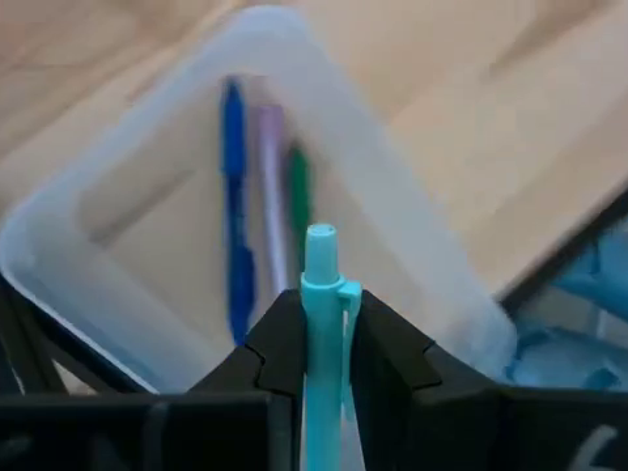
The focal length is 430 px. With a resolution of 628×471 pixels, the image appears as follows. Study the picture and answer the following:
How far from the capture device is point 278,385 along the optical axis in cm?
6.1

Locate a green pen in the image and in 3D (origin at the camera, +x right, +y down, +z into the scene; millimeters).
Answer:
(300, 190), at (-7, -22, 209)

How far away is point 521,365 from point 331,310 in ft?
0.876

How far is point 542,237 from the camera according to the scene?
28.1cm

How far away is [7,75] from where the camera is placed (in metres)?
0.162

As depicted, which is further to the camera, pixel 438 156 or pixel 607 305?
pixel 607 305

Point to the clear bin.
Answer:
[92, 216]

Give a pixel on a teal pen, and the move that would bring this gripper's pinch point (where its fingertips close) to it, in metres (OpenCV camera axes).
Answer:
[322, 262], offset (-0.002, -0.014, -0.019)

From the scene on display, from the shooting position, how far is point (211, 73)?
0.619 feet

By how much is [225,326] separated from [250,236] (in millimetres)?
52

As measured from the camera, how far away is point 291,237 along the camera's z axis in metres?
0.212

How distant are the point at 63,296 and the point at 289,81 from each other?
147 millimetres

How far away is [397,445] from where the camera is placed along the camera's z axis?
0.221 ft

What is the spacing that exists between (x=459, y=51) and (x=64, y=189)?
20.6 cm

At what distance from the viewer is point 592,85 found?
26.1 cm

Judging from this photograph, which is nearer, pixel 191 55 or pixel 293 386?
pixel 293 386

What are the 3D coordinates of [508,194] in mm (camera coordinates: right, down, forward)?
(117, -25, 262)

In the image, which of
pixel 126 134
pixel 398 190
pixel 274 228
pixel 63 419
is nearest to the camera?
pixel 63 419

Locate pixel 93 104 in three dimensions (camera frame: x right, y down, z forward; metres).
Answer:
(-0.094, -0.056, 0.176)

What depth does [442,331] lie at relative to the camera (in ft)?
0.900
